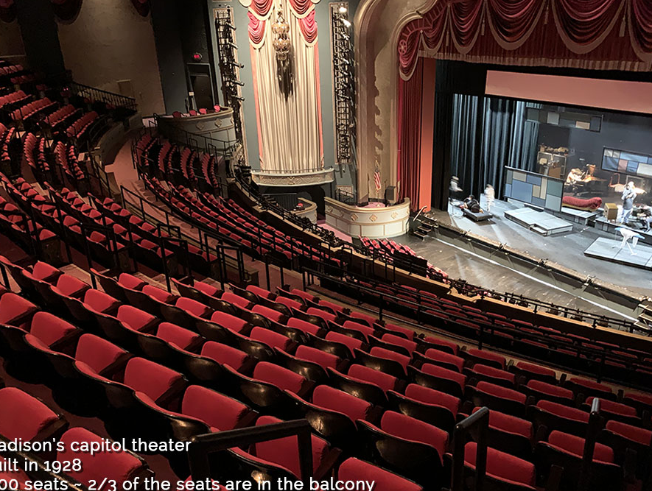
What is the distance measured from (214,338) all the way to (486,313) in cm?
401

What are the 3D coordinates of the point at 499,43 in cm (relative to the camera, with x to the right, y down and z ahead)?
(332, -386, 962)

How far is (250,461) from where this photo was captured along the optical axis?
84.5 inches

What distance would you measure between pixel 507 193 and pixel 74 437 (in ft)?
47.2

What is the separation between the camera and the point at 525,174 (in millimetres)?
14410

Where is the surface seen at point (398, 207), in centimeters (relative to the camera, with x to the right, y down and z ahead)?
(189, -99, 1313)

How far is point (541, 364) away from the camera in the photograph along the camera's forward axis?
540 centimetres

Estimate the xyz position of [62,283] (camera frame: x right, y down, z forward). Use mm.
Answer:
(-2171, 310, 4201)

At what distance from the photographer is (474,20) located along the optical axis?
10.1 meters

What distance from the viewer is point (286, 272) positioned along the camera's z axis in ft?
24.1

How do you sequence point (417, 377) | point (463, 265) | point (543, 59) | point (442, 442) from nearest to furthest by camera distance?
point (442, 442), point (417, 377), point (543, 59), point (463, 265)

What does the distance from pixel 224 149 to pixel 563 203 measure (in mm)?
9423

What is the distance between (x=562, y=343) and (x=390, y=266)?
3795 millimetres

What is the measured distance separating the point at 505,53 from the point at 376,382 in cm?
836

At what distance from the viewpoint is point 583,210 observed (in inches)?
523

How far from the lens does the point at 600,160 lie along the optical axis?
12902mm

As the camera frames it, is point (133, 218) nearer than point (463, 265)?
Yes

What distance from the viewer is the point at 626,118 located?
12.1 meters

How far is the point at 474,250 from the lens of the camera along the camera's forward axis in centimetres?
1215

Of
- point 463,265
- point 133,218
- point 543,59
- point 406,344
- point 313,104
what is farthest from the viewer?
point 313,104

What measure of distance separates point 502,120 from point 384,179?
14.4ft

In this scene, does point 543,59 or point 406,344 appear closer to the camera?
point 406,344
